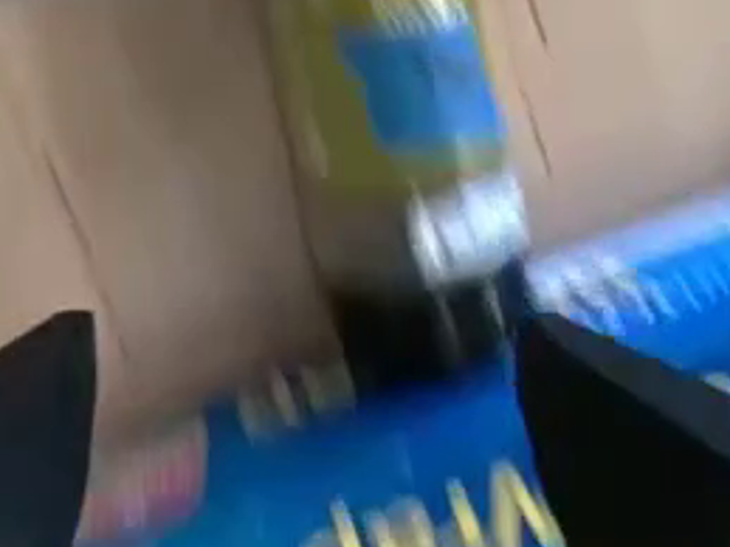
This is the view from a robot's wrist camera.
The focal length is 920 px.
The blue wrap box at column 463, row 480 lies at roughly 0.188 meters from the camera.
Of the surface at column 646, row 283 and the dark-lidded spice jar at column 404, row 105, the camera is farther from the surface at column 646, row 283.
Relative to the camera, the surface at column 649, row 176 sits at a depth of 0.251 meters.
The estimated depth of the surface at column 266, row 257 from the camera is 0.226 meters.
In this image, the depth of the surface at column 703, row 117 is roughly 0.251 meters.
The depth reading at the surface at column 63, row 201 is 0.206 meters.
